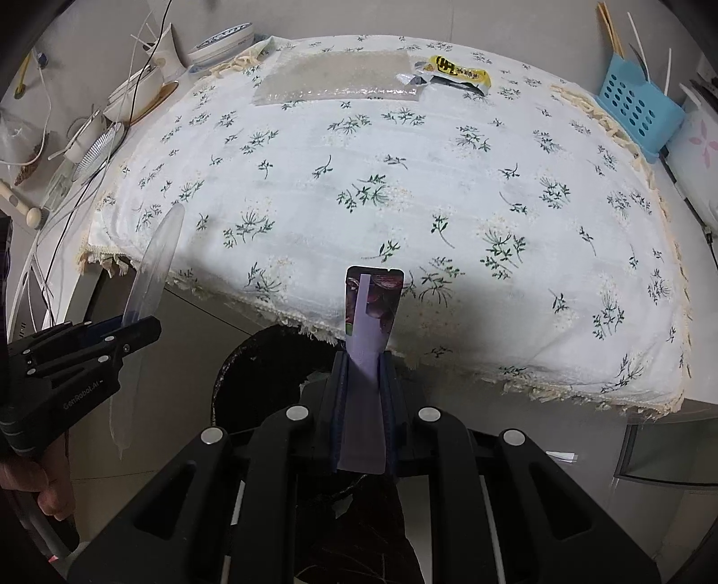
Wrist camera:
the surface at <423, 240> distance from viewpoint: 19.9 cm
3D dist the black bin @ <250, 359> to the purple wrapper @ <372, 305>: 34.9 cm
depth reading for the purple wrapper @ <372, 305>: 12.8 cm
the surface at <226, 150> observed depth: 26.4 cm
